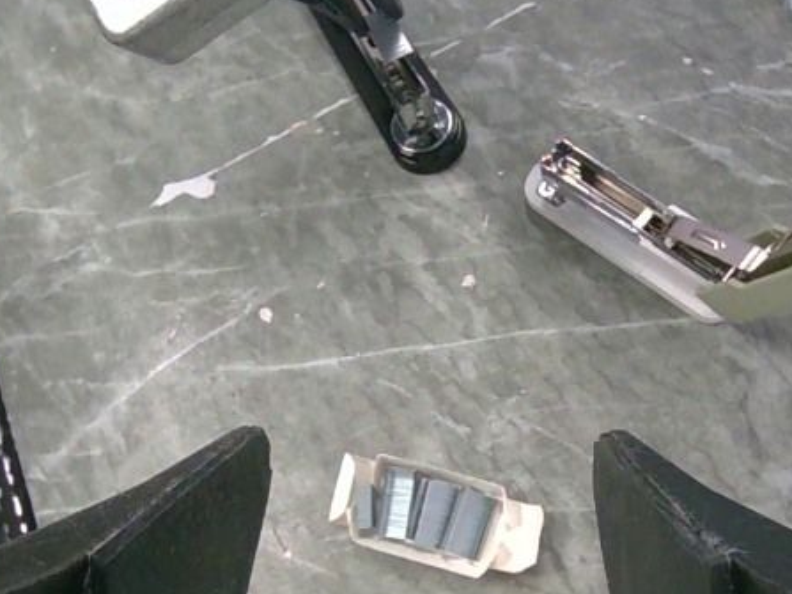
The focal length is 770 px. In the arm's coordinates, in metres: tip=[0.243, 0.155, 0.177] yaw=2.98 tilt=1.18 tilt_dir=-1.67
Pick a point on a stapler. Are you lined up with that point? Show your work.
Stapler: pixel (734, 277)
Spot straight below the gripper: (514, 523)
Error right in the picture ~ 0.087 m
Error up in the picture ~ 0.084 m
Picture right, in the arm's axes = (cos(yaw), sin(yaw)) = (cos(2.98), sin(2.98)) = (-0.987, 0.161)
Picture up, in the arm's axes = (-sin(yaw), cos(yaw)) = (-0.161, -0.987)
Move = error right * picture right + error up * picture up = 0.087 * (-0.987, 0.161) + 0.084 * (-0.161, -0.987) = (-0.099, -0.069) m
New position = tip + move = (0.243, 0.155) + (-0.099, -0.069) = (0.144, 0.086) m
Length of the move = sqrt((-0.099)**2 + (-0.069)**2) = 0.121 m
Lined up (within 0.02 m)? 0.121 >= 0.02, so no
